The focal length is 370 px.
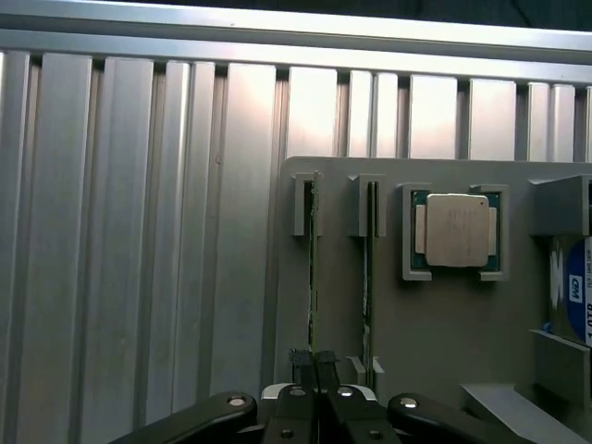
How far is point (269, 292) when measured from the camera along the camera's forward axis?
0.754 ft

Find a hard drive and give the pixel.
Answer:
(575, 301)

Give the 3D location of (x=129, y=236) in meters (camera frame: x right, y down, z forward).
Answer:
(-0.105, 0.006, 0.230)

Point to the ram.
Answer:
(312, 251)

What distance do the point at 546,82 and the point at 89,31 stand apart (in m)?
0.304

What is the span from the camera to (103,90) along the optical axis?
0.770ft

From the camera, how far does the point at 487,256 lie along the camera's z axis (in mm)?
214

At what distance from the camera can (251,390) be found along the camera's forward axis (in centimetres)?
22.6

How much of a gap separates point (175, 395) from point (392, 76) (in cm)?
24.8

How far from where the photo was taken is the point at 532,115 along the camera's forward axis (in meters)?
0.240

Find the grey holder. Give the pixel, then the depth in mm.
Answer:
(445, 352), 225 mm

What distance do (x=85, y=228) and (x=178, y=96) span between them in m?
0.103

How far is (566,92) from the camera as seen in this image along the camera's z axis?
241mm

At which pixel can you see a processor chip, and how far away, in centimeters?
[456, 231], 21.4 centimeters

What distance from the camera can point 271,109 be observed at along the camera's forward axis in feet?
0.772

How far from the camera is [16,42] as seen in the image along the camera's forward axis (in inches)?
9.10

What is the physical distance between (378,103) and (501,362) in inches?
7.20

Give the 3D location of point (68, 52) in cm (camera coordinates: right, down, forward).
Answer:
(-14.6, -11.3, 23.3)
